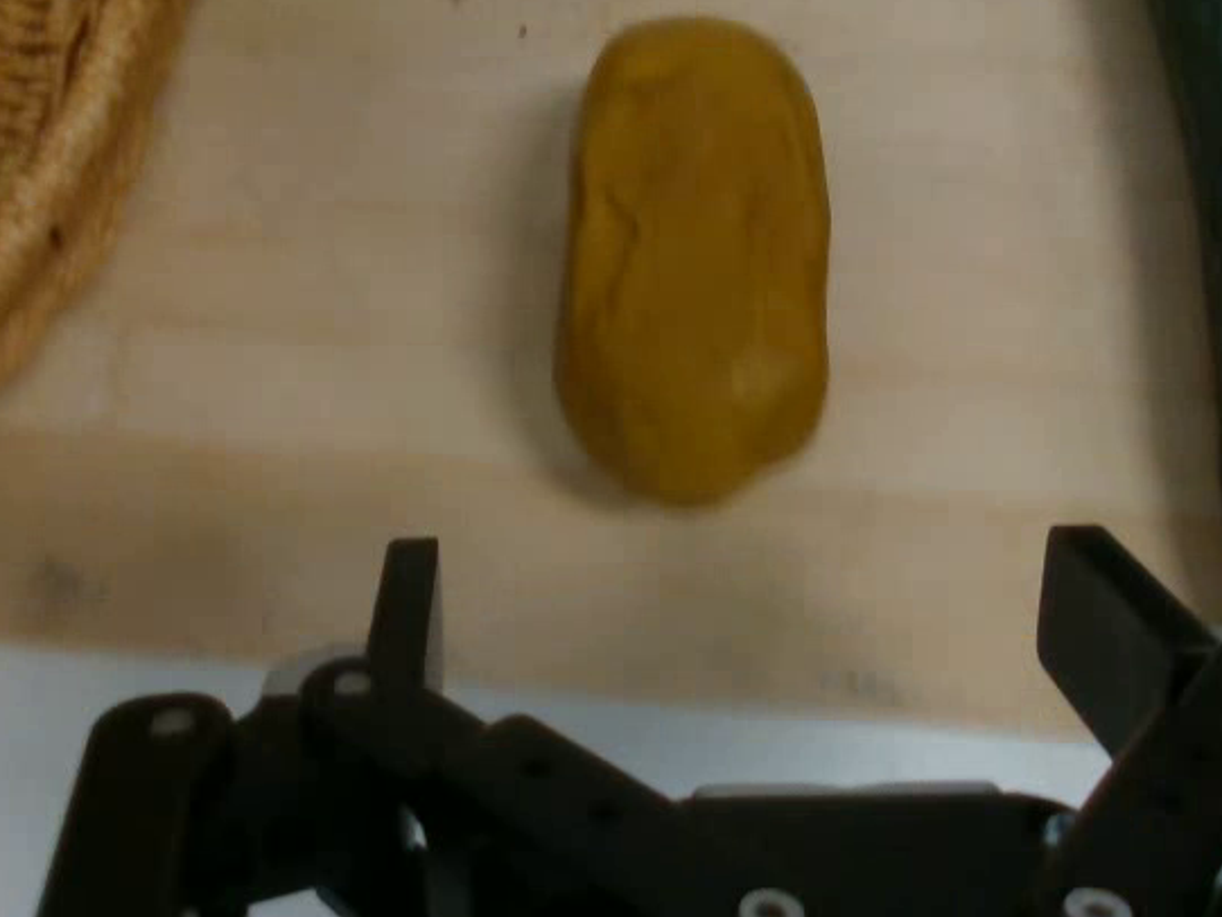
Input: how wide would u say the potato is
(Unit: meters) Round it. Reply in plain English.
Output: I'd estimate 0.05 m.
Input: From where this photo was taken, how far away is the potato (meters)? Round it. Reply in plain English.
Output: 0.24 m from the camera.
